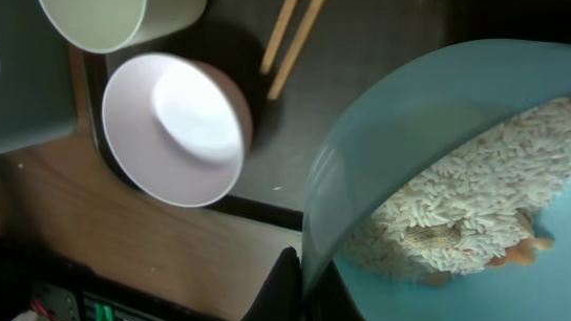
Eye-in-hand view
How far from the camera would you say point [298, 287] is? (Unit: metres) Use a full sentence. In camera coordinates, point [298, 287] has a depth of 0.078 metres.
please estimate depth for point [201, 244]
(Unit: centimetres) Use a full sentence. The z-distance from the camera to point [201, 244] is 36.2 centimetres.
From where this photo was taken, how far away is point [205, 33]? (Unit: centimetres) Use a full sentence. Along the camera's viewing axis, point [205, 33] is 26.4 centimetres out.
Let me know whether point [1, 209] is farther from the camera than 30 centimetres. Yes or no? Yes
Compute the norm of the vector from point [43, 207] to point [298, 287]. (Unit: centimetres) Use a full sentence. Going straight from point [43, 207] to point [298, 287] covers 45.2 centimetres.
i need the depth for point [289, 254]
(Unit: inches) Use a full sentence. In camera coordinates, point [289, 254] has a depth of 3.5 inches.
